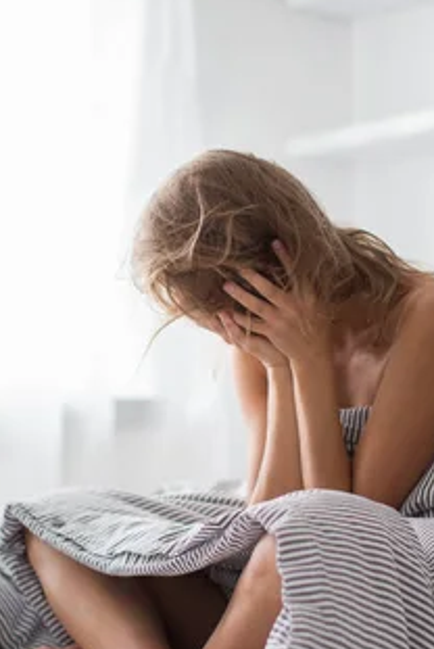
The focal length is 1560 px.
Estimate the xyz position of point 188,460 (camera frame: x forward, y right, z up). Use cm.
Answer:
(314, -6, -27)

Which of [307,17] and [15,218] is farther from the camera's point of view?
[307,17]

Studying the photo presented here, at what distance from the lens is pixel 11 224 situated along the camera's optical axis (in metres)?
2.92

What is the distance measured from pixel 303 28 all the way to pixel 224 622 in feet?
7.39

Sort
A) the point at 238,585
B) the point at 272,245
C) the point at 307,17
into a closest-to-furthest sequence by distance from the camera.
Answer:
the point at 238,585
the point at 272,245
the point at 307,17

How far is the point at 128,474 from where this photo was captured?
3068 mm

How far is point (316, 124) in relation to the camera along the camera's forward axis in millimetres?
3450

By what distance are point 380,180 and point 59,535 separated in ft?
6.47

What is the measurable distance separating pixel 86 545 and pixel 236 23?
199 centimetres

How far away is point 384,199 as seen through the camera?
11.2 ft

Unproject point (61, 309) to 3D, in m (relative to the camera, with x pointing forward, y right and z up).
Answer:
(2.96, -0.30, 0.03)

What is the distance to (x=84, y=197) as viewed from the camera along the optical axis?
3.02 meters

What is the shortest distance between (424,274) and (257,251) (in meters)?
0.22

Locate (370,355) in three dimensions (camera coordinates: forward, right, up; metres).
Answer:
(1.78, 0.18, -0.04)

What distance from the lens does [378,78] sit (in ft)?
11.3

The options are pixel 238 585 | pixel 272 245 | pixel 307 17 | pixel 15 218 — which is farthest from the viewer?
pixel 307 17

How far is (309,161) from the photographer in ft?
11.2

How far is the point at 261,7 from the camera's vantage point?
3371 mm

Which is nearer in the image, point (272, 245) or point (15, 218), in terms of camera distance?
point (272, 245)

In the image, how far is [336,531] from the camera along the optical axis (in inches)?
50.4

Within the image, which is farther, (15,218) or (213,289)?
(15,218)

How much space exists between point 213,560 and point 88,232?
1670mm

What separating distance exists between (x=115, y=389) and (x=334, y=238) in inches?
53.5
